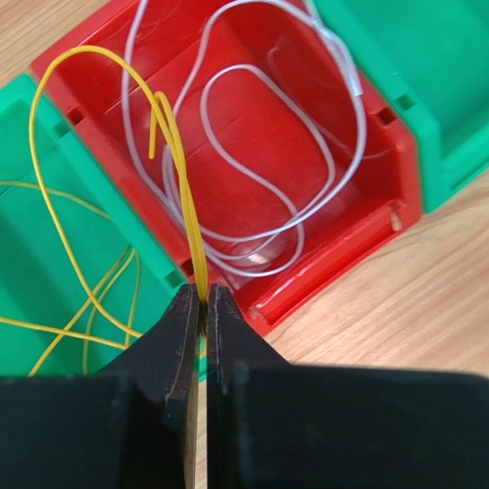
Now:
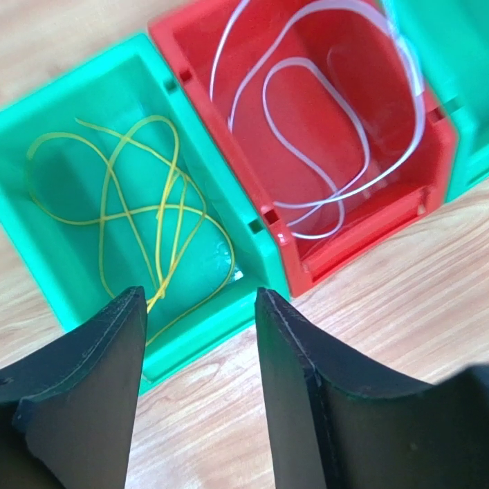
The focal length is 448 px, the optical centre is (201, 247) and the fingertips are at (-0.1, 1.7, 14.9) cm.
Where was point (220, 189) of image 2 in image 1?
[131, 241]
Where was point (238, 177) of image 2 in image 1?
[147, 225]
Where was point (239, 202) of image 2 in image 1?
[152, 254]
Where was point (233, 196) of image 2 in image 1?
[145, 248]
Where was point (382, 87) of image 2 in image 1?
[327, 87]
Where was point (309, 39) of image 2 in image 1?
[246, 37]
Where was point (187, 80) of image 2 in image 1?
[78, 121]
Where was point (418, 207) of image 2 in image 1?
[392, 223]
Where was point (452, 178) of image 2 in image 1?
[425, 187]
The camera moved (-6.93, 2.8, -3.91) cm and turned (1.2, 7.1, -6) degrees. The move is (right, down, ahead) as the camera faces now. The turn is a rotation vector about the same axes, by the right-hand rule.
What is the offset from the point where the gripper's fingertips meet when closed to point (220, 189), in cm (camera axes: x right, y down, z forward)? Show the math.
Same point in image 1: (131, 241)
Lens distortion: small
Corrected for the turn = (131, 241) rotated by (-1.2, -7.1, 6) degrees = (73, 240)
Shift in x = 73 - 220 = -147 px
Pixels from centre = 73 - 201 = -128 px
Depth = (focal length * move right - pixels from centre * move ahead) / shift = (448 * (-6.93) - (-128) * (-3.91)) / (-147) = (-3104.64 - 500.48) / (-147) = -3605.12 / (-147) = 24.5 cm
Right of the camera = (x - centre x) * depth / focal length = (220 - 201) * 24.5 / 448 = 1.0 cm
Down from the camera = (y - centre y) * depth / focal length = (189 - 247) * 24.5 / 448 = -3.2 cm
From the fingertips = (right, down, depth) - fingertips = (1.0, -3.2, 24.5) - (-0.1, 1.7, 14.9) = (1.1, -4.9, 9.6) cm
Between the fingers? no
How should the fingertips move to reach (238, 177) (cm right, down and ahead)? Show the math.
Same point in image 1: (147, 225)
Lens distortion: small
Corrected for the turn = (147, 225) rotated by (-1.2, -7.1, 6) degrees = (92, 225)
Shift in x = 92 - 238 = -146 px
Pixels from centre = 92 - 201 = -109 px
Depth = (focal length * move right - pixels from centre * move ahead) / shift = (448 * (-6.93) - (-109) * (-3.91)) / (-146) = (-3104.64 - 426.19) / (-146) = -3530.83 / (-146) = 24.2 cm
Right of the camera = (x - centre x) * depth / focal length = (238 - 201) * 24.2 / 448 = 2.0 cm
Down from the camera = (y - centre y) * depth / focal length = (177 - 247) * 24.2 / 448 = -3.8 cm
From the fingertips = (right, down, depth) - fingertips = (2.0, -3.8, 24.2) - (-0.1, 1.7, 14.9) = (2.1, -5.5, 9.3) cm
Between the fingers? no
